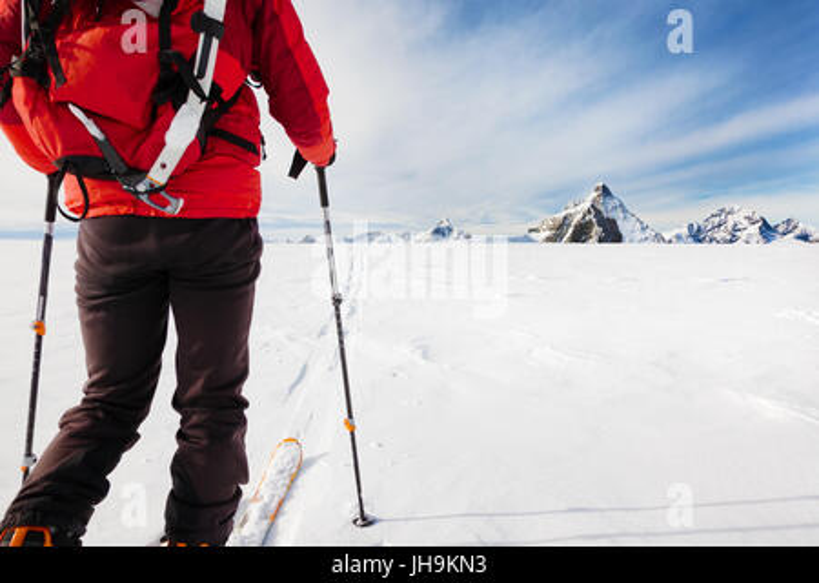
Judging by the image, how wide do you think the ski at pixel (268,496) is? Answer: 0.09 meters
